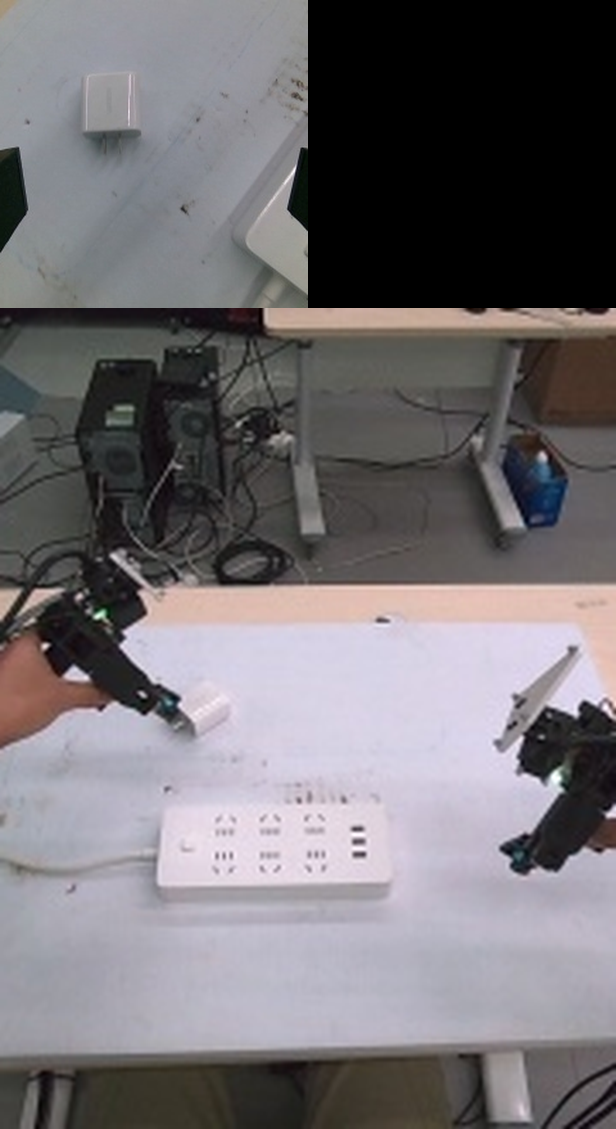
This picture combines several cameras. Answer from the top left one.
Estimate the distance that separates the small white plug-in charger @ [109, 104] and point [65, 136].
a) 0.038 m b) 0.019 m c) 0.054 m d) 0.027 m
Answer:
c
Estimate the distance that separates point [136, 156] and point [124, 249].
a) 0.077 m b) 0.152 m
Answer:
a
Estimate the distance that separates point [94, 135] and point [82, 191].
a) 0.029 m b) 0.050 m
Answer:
b
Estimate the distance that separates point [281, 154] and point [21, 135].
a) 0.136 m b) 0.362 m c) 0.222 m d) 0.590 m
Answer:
c
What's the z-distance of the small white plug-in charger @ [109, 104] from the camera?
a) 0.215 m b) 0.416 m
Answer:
a
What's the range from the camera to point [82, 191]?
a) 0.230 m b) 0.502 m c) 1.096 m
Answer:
a
